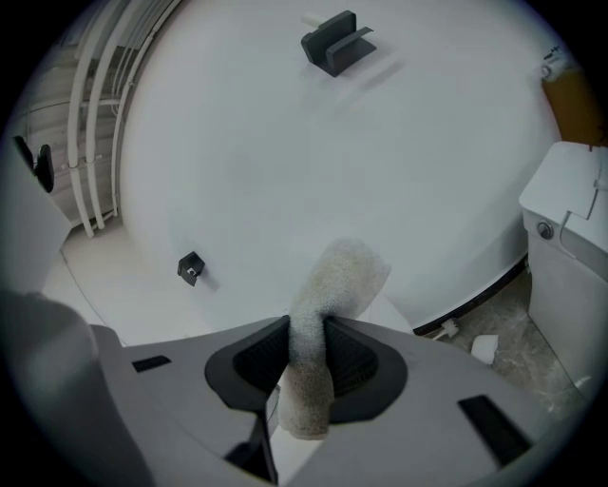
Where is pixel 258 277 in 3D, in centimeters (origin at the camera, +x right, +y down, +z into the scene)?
(-22.2, 16.1, 65.3)

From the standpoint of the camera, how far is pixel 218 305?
35.60 inches

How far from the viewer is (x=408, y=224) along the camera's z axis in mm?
390

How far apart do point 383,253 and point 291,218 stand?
1.114ft

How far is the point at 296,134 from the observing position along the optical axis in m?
0.371

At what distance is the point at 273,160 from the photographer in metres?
0.421

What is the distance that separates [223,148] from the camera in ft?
1.446

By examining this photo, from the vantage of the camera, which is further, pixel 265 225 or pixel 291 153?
pixel 265 225

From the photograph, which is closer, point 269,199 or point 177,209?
point 269,199

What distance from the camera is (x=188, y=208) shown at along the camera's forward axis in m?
0.609

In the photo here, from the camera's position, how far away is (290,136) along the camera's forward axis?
37.7 cm

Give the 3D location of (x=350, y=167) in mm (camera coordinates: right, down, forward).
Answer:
(130, -220, 375)

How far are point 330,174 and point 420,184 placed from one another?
0.901ft

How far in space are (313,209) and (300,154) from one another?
17.8 centimetres

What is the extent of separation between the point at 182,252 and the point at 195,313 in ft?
2.675

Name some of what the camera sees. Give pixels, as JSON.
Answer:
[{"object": "fuzzy cloth", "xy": [329, 286]}]

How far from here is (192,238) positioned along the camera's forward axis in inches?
27.08

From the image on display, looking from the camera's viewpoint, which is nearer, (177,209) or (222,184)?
(222,184)
